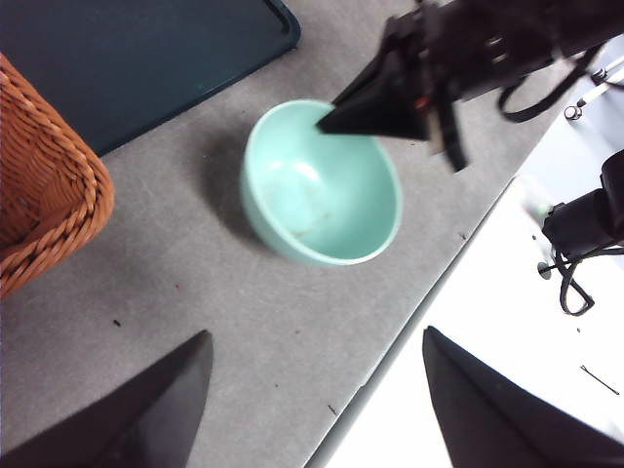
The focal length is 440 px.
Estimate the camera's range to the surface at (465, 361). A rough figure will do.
4 inches
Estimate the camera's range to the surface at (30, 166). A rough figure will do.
10 inches
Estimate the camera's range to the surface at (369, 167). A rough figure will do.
14 inches
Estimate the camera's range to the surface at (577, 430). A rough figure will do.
3 inches
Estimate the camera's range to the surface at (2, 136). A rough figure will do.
10 inches
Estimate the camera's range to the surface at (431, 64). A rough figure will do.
11 inches
